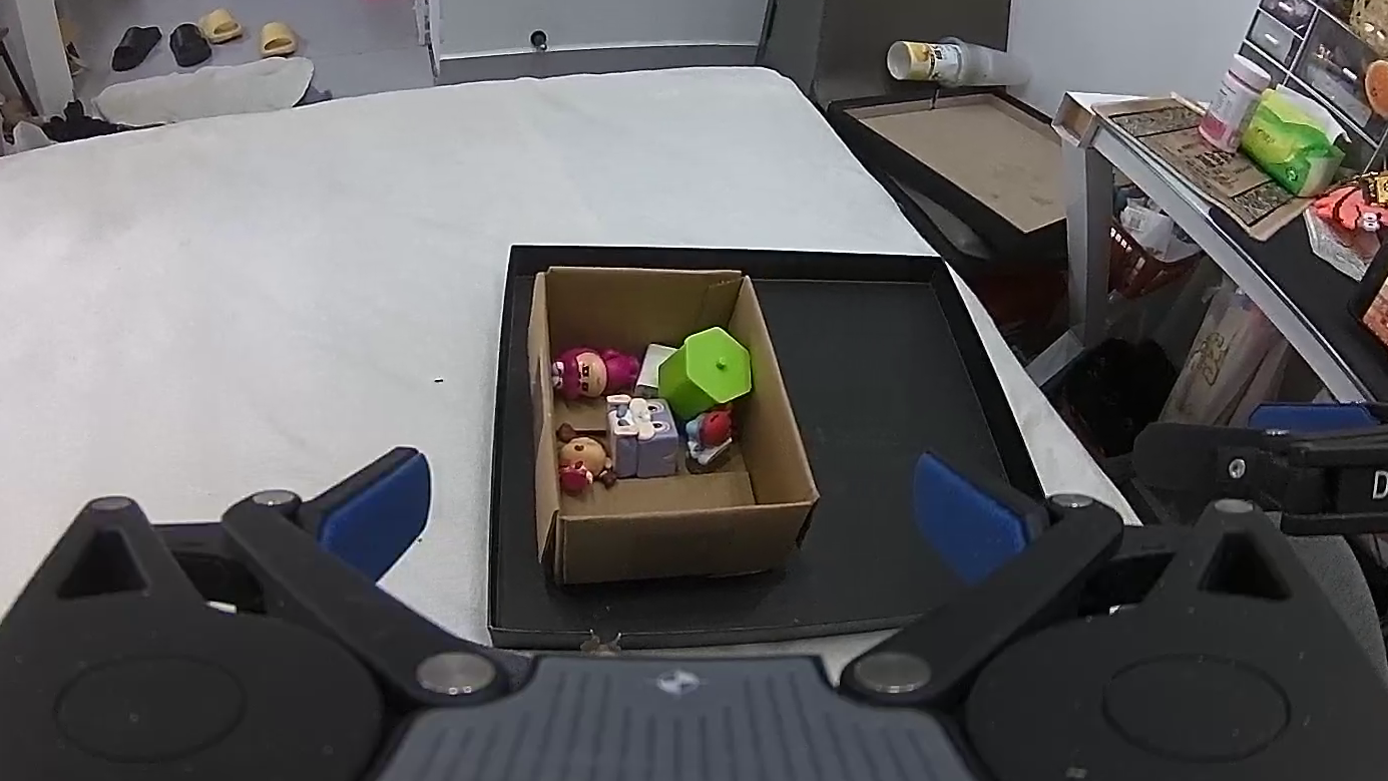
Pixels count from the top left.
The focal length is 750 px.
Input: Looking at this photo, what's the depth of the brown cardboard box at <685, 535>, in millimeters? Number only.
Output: 431
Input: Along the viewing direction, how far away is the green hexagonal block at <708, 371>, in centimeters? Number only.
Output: 52
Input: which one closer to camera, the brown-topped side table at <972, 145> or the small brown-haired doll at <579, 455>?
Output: small brown-haired doll
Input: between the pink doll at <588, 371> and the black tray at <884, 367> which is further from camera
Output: black tray
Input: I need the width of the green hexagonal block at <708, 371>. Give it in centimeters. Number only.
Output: 7
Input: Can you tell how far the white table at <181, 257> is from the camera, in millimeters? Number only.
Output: 635
